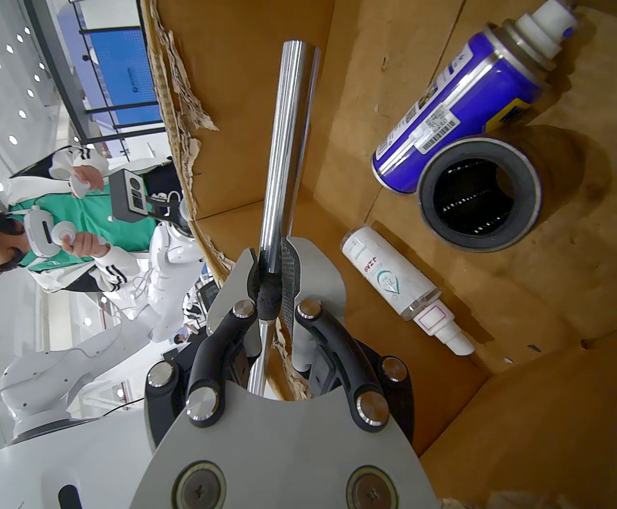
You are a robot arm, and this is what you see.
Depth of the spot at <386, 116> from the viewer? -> 0.183 m
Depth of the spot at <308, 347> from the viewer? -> 0.086 m
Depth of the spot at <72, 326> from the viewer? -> 2.875 m
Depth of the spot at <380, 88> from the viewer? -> 0.178 m
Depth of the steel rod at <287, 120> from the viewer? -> 0.095 m
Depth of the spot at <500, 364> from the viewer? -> 0.169 m
